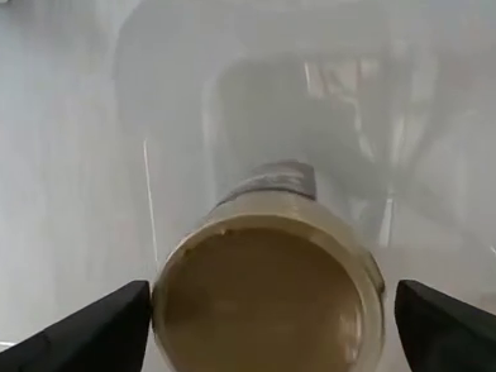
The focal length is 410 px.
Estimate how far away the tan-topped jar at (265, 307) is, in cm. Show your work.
Physical size ≈ 5.9 cm
Opposite edges: (175, 370), (360, 243)
Size in the image = √((360 − 175)² + (370 − 243)²) = 224 px
Distance from the camera = focal length × physical size / size in the image = 410 × 5.9 / 224 = 10.8 cm
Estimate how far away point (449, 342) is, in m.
0.08
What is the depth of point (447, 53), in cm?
18.7
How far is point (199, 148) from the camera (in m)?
0.21
